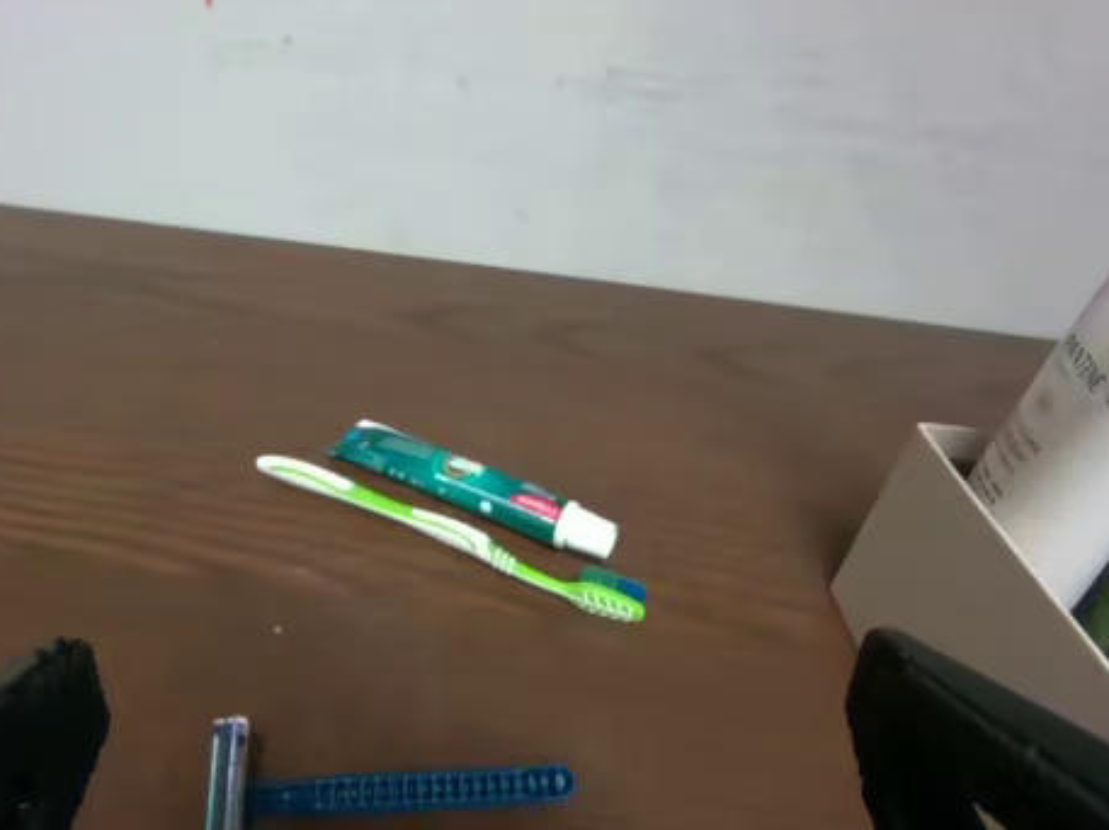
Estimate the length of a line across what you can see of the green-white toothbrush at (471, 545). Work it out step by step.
Physical size ≈ 18.3 cm
Edge pixels: (260, 469), (643, 608)
Size in the image = √((643 − 260)² + (608 − 469)²) = 407 px
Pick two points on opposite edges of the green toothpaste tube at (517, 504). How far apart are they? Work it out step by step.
Physical size ≈ 13.9 cm
Edge pixels: (349, 434), (613, 545)
Size in the image = √((613 − 349)² + (545 − 434)²) = 286 px
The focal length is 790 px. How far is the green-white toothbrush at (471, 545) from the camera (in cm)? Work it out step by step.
Depth = focal length × physical size ÷ size in the image = 790 × 18.3 ÷ 407 = 35.5 cm
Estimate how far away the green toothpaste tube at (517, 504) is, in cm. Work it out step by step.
Depth = focal length × physical size ÷ size in the image = 790 × 13.9 ÷ 286 = 38.4 cm
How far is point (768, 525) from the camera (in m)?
0.39
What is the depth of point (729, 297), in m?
0.62
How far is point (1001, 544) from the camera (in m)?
0.25
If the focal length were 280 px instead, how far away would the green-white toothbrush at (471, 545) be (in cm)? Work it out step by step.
Depth = focal length × physical size ÷ size in the image = 280 × 18.3 ÷ 407 = 12.6 cm
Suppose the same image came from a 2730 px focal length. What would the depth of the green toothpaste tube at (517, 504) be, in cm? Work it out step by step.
Depth = focal length × physical size ÷ size in the image = 2730 × 13.9 ÷ 286 = 132.7 cm
